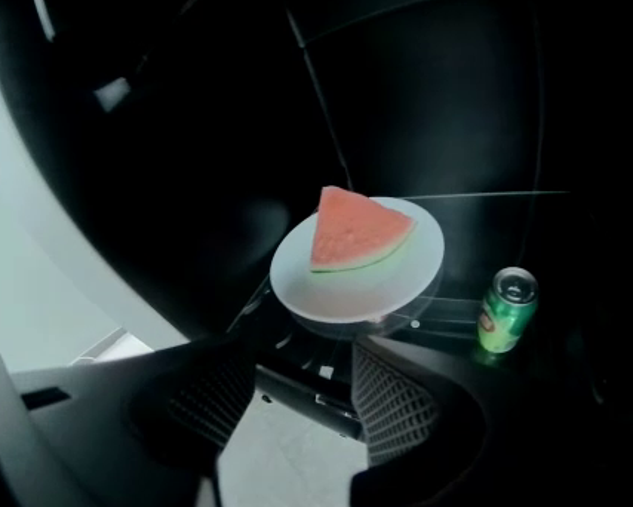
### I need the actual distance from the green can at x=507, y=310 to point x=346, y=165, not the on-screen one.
About 11.5 inches.

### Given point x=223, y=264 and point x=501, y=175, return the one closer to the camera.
Point x=223, y=264.

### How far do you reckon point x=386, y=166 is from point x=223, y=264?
About 10.3 inches.

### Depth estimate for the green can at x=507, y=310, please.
About 7.9 inches.

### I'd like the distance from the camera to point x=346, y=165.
About 13.2 inches.

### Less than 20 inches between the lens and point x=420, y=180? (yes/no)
Yes.

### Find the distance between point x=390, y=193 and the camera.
About 13.4 inches.

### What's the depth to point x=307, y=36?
About 8.6 inches.

